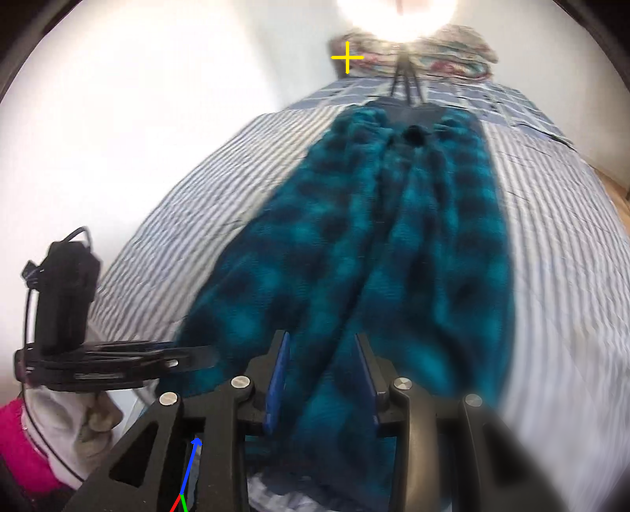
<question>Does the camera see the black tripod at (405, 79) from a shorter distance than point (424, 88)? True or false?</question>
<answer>True.</answer>
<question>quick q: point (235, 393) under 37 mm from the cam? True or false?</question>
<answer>False.</answer>
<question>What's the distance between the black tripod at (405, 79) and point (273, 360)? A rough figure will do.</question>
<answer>Somewhere around 663 mm.</answer>
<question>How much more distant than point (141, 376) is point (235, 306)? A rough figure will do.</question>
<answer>Point (235, 306) is farther by 92 mm.</answer>
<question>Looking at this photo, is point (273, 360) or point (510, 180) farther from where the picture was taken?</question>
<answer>Point (510, 180) is further.</answer>
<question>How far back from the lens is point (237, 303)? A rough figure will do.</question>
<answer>Roughly 214 mm.</answer>
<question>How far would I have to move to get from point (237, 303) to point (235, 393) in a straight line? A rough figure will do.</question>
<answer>Roughly 152 mm in a straight line.</answer>
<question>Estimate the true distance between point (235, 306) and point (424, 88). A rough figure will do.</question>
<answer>Just about 1005 mm.</answer>
